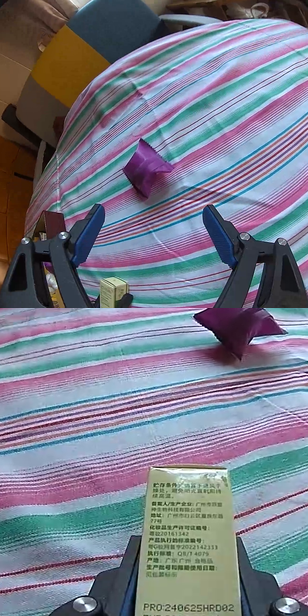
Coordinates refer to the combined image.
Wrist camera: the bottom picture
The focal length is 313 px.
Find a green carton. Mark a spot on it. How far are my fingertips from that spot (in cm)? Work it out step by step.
Where the fingertips would meet: at (184, 544), depth ≈ 13.1 cm
Green carton: at (187, 561), depth ≈ 8.8 cm
Ahead = object depth − fingertip depth = 8.8 − 13.1 = -4.3 cm
Right of the fingertips ≈ 0.1 cm
Down from the fingertips ≈ -0.6 cm
Distance = √(ahead² + right² + down²) = √((-4.3)² + 0.1² + (-0.6)²) = 4.3 cm
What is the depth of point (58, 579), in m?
0.110
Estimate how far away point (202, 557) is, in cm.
9.0
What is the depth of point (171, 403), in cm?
18.4
